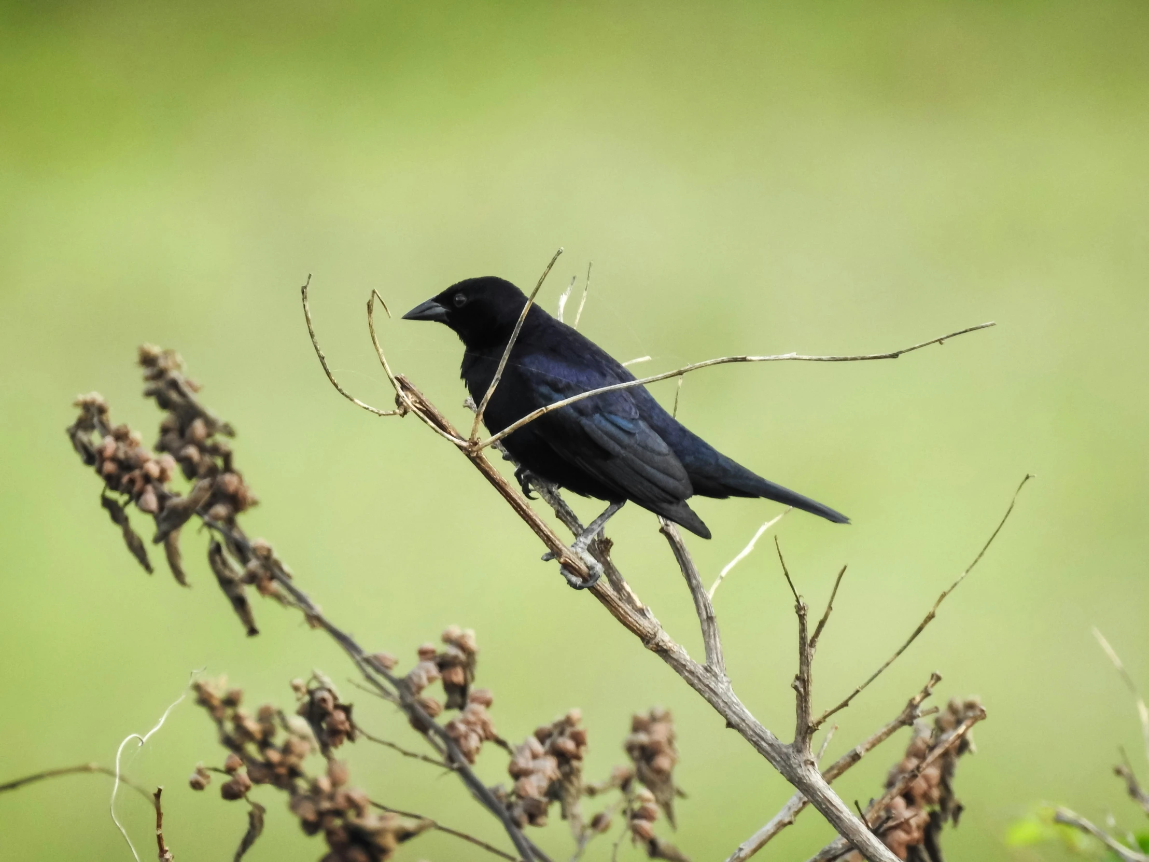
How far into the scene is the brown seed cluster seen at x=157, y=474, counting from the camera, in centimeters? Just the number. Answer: 59
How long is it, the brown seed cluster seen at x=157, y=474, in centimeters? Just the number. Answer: 12
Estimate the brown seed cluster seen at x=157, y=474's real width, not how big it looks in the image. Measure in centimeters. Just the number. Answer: 6
